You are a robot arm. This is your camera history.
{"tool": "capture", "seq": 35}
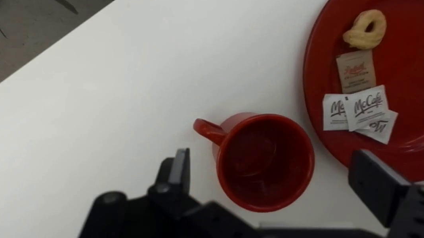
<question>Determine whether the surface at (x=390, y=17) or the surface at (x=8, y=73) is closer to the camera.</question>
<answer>the surface at (x=390, y=17)</answer>
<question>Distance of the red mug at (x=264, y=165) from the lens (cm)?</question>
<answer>roughly 34.6 cm</answer>
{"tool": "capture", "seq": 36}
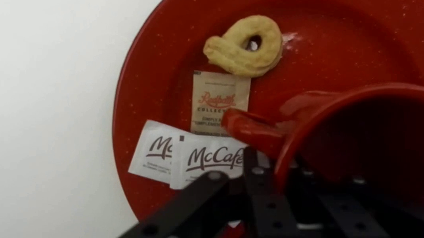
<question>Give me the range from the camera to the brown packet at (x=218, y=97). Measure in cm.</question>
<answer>roughly 22.0 cm</answer>
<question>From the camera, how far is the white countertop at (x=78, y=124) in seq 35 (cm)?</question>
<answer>roughly 32.5 cm</answer>
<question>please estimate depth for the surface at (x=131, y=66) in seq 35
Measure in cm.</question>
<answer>roughly 32.5 cm</answer>
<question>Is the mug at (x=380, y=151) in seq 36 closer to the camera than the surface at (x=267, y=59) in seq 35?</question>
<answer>yes</answer>
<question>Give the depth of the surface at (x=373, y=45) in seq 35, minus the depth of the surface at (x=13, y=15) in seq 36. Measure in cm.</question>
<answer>11.9 cm</answer>
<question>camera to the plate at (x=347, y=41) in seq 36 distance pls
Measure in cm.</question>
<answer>roughly 21.3 cm</answer>
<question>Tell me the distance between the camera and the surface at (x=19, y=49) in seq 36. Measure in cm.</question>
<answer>roughly 22.6 cm</answer>
